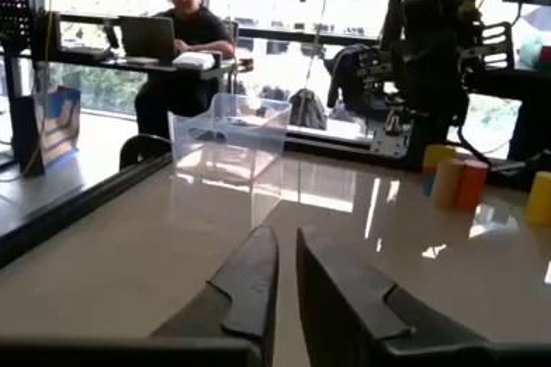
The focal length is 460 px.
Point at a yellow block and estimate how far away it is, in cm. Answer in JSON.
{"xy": [547, 180], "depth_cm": 54.4}
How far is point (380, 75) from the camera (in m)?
0.591
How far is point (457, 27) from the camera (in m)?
0.555
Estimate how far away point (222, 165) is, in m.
0.625
